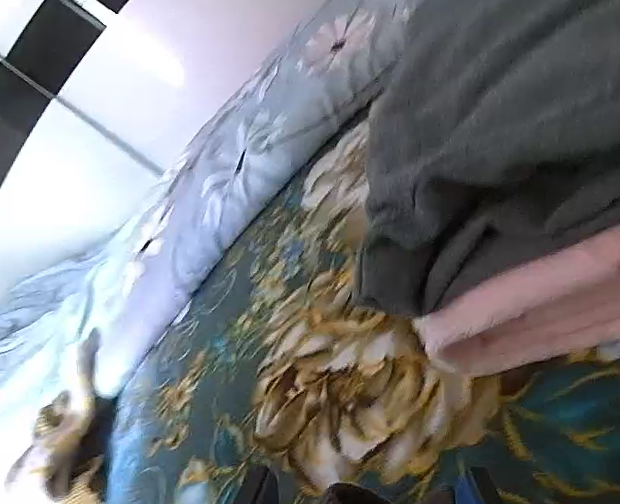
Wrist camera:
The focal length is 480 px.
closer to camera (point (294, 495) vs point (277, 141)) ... point (294, 495)
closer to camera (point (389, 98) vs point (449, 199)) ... point (449, 199)
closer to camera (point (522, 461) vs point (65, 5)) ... point (522, 461)
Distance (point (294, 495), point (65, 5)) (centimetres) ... 169.3
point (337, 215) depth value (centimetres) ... 41.9
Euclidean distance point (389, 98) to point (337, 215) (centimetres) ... 20.2
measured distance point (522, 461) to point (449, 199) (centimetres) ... 10.5
